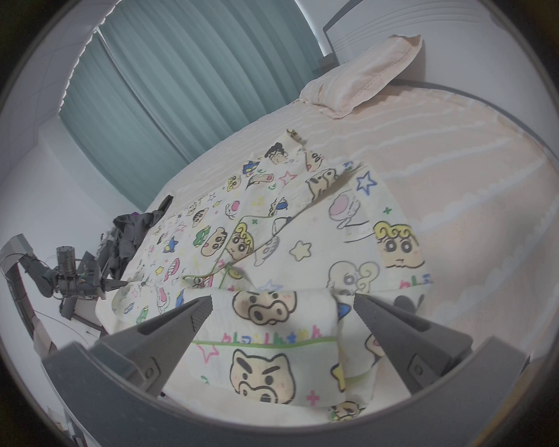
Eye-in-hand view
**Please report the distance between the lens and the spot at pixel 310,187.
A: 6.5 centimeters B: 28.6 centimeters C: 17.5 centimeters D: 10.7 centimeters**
C

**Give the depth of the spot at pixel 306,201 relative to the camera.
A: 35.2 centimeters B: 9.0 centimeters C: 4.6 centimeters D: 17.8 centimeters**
D

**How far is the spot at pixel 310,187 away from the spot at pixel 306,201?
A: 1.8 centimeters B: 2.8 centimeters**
A

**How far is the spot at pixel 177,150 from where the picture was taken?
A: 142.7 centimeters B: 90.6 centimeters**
A

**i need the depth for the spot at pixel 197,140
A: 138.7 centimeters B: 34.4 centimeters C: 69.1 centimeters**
A

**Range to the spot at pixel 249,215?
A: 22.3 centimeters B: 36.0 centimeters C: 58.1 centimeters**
A

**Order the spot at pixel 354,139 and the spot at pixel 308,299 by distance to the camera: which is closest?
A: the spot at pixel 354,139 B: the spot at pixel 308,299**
B

